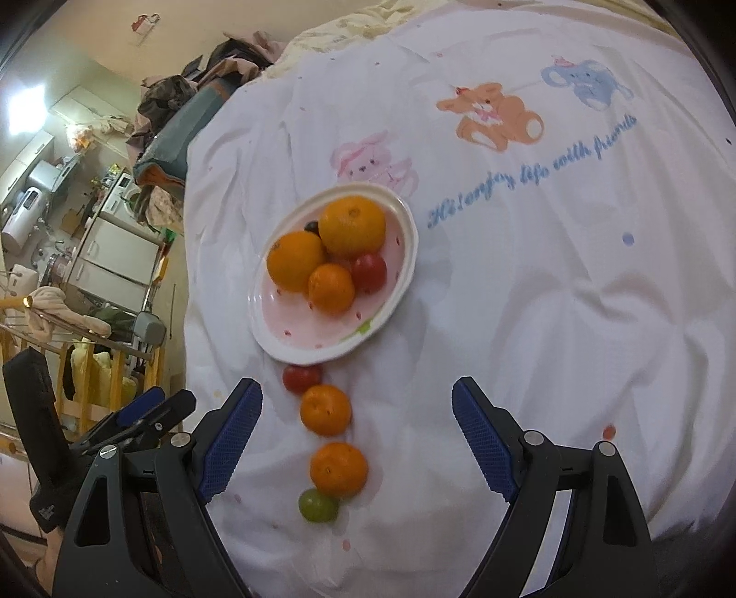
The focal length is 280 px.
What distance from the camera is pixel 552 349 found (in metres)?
0.155

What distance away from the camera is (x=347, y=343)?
0.729ft

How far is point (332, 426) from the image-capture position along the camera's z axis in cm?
20.6

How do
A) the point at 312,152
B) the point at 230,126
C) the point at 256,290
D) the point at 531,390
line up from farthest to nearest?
the point at 230,126, the point at 312,152, the point at 256,290, the point at 531,390

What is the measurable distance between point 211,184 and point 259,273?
0.942ft

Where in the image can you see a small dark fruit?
(312, 226)

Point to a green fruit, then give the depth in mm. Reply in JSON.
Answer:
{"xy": [317, 504], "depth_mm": 178}

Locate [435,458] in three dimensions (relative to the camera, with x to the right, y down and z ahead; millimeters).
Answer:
(52, 102, 166)

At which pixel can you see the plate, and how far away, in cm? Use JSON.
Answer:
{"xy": [294, 338], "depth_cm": 27.1}

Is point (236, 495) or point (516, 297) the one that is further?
point (236, 495)

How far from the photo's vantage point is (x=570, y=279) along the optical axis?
166 mm

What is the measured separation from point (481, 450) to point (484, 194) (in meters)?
0.205

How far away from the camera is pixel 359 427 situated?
0.696 ft

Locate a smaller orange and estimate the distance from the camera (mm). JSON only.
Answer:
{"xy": [330, 288], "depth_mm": 240}

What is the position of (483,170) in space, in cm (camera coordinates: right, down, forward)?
(11.4, -12.2, 21.6)

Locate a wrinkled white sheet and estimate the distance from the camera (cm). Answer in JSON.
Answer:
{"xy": [551, 299], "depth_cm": 16.9}

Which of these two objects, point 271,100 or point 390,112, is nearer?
point 390,112

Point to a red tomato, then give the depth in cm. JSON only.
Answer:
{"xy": [369, 272], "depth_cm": 23.9}

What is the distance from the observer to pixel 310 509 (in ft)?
0.577

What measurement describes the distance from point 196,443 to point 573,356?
0.207 meters

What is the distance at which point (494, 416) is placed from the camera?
0.274 feet

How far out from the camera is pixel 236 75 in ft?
2.101

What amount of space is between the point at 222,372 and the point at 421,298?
0.234 meters
